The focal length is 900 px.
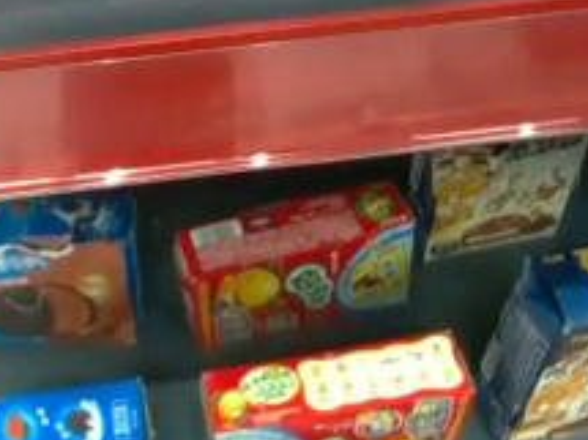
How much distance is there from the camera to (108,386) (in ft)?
1.631

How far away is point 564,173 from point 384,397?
21.2cm

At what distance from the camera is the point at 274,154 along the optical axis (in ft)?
0.810

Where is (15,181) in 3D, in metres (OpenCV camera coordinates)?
(-0.076, -0.010, 0.236)

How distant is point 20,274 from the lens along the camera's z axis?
1.826 feet

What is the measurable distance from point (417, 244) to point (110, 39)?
1.407 feet

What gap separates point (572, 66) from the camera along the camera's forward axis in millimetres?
248

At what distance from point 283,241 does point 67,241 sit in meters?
0.134

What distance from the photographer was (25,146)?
23.1 centimetres

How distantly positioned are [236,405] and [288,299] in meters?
0.105

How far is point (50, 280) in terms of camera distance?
0.562m

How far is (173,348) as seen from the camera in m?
0.606

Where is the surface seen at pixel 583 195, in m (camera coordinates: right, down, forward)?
(0.207, -0.019, 0.678)

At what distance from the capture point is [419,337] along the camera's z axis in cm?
53.0

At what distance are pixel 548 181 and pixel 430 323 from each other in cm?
12.3

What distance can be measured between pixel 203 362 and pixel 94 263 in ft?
0.345

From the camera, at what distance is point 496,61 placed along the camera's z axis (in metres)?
0.244

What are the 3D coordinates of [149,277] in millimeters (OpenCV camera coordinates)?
(-102, 40, 620)
